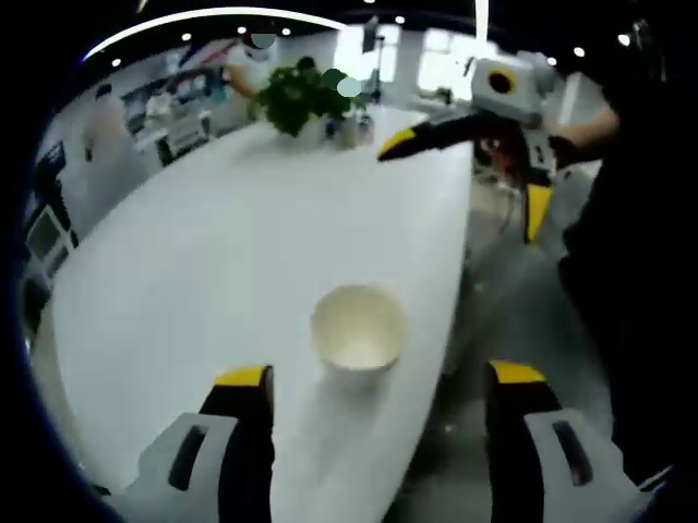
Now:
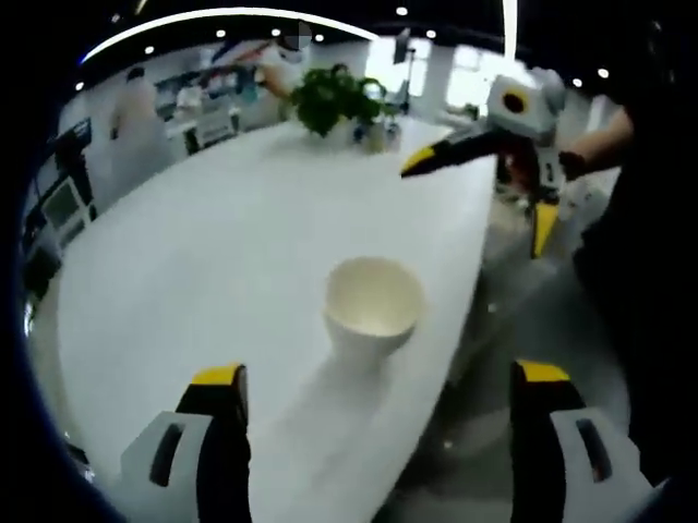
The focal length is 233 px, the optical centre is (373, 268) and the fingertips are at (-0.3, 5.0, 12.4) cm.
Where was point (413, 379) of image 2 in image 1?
[407, 382]
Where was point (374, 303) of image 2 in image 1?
[360, 330]
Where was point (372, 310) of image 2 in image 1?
[359, 336]
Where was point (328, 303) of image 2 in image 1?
[315, 334]
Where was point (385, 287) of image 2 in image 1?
[369, 314]
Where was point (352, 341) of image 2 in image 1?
[343, 370]
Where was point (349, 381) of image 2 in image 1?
[344, 396]
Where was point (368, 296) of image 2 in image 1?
[353, 325]
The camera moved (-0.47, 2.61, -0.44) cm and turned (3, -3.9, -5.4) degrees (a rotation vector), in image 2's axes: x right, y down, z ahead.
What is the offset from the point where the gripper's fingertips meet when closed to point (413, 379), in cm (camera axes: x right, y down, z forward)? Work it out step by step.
Match in image 1: (407, 382)
Lens distortion: too large to triangulate
Depth ≈ 22.9 cm
Right of the camera ≈ 4.3 cm
Down from the camera ≈ 12.1 cm
Offset = (right, down, depth) - fingertips = (4.3, 12.1, 22.9) - (-0.3, 5.0, 12.4) = (4.6, 7.1, 10.5) cm
If I closed now, would that point be between the fingertips? no
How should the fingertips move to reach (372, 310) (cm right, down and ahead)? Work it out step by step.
Match in image 1: (359, 336)
Lens distortion: small
Corrected for the turn = (359, 336) rotated by (-3, 3.9, 5.4) degrees = (368, 348)
Disparity in y = 348 - 310 = 38 px
Pixels from centre = 348 - 268 = 80 px
Depth = (focal length * move down - pixels from centre * move ahead) / disparity = (233 * 2.61 - 80 * (-0.44)) / 38 = (608.13 - (-35.2)) / 38 = 643.33 / 38 = 16.9 cm
Right of the camera = (x - centre x) * depth / focal length = (372 - 373) * 16.9 / 233 = -0.1 cm
Down from the camera = (y - centre y) * depth / focal length = (310 - 268) * 16.9 / 233 = 3.0 cm
Offset = (right, down, depth) - fingertips = (-0.1, 3.0, 16.9) - (-0.3, 5.0, 12.4) = (0.2, -2.0, 4.5) cm
If I closed now, would that point be between the fingertips? no
